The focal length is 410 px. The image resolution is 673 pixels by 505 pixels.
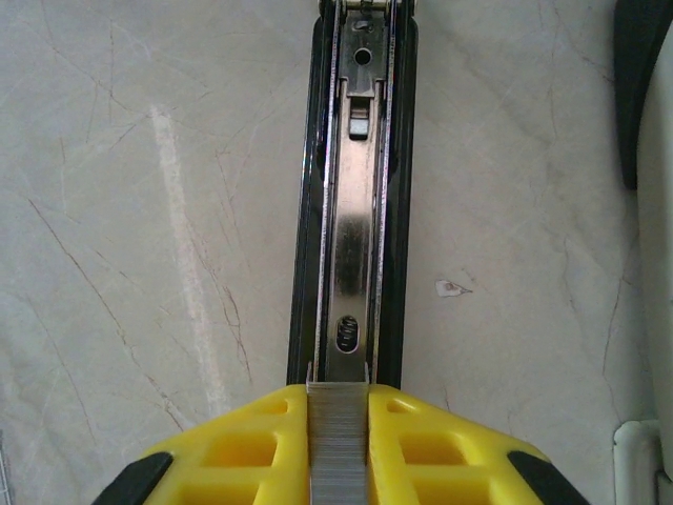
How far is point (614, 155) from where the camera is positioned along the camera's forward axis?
0.126m

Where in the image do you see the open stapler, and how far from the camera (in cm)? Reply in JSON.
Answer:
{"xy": [358, 210], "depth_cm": 10.3}

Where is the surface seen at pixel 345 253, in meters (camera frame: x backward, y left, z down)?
(-0.102, -0.003, 0.000)

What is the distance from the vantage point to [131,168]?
13.8 cm

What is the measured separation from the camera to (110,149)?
0.138 metres

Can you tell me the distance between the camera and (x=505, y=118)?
5.03 inches

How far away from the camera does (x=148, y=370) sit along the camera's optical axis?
14.1 centimetres

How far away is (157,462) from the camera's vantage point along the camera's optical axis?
0.201 feet

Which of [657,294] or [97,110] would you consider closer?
[657,294]

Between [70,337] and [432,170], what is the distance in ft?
0.443

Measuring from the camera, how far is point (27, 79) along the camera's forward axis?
0.140 m

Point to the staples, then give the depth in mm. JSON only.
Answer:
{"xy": [337, 458], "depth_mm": 88}

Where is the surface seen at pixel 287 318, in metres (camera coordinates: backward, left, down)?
(-0.136, 0.014, 0.021)

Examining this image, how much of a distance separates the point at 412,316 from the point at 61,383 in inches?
4.87

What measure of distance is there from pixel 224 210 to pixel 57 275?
0.064 m

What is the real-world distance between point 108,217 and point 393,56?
0.105 meters

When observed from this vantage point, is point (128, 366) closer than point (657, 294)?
No

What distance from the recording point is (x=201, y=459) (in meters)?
0.063
